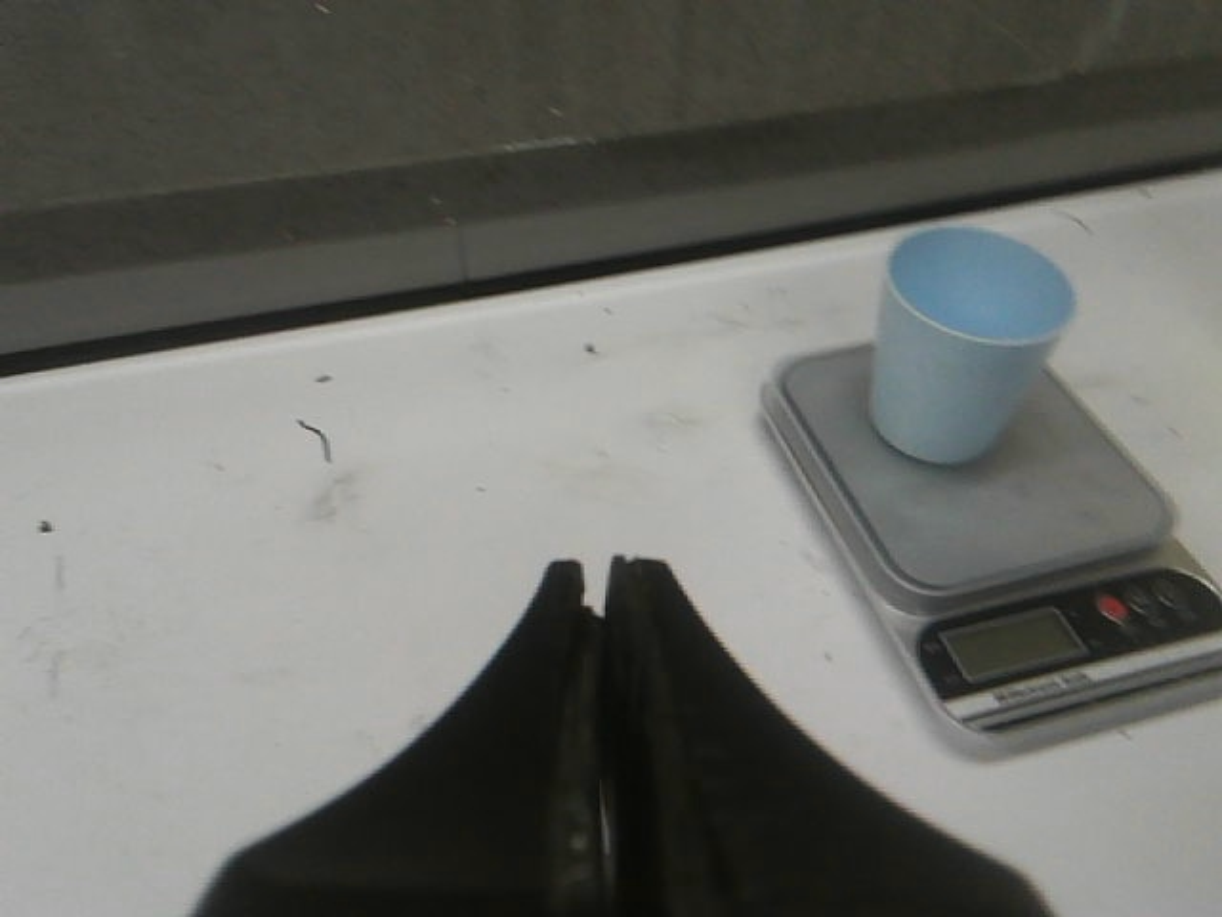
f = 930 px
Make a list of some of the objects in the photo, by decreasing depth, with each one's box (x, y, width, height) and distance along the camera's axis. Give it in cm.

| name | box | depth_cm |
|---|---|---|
| blue plastic cup | [869, 227, 206, 237] | 42.4 |
| gray digital scale | [764, 346, 458, 407] | 39.5 |

